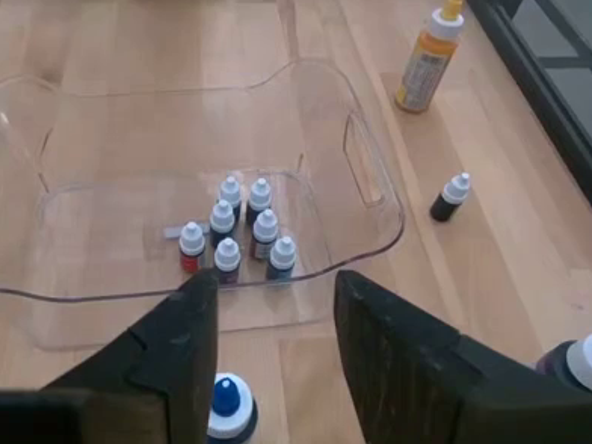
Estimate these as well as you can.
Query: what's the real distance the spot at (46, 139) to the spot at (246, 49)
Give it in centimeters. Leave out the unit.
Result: 25.7
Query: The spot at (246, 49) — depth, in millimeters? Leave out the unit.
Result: 543
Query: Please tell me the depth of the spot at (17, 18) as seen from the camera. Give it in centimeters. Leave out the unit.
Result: 52.1
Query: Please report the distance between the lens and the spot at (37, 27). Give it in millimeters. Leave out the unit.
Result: 517
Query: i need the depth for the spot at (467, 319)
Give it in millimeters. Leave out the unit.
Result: 381
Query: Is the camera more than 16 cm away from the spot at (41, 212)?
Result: Yes
